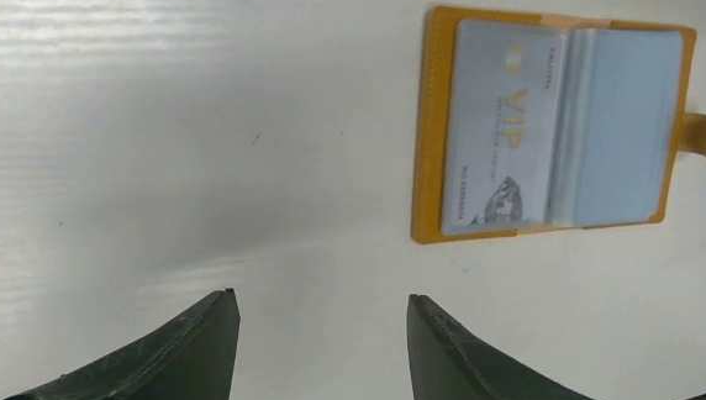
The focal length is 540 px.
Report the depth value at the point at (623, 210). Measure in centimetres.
about 28.3 cm

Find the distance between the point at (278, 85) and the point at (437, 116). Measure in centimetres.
about 7.1 cm

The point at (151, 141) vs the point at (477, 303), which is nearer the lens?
the point at (151, 141)

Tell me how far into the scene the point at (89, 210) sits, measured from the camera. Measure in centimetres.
about 19.6 cm

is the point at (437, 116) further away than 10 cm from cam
yes

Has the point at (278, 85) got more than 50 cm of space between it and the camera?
no

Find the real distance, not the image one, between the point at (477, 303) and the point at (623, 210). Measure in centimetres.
about 9.2 cm

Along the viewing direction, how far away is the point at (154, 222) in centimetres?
about 20.6 cm

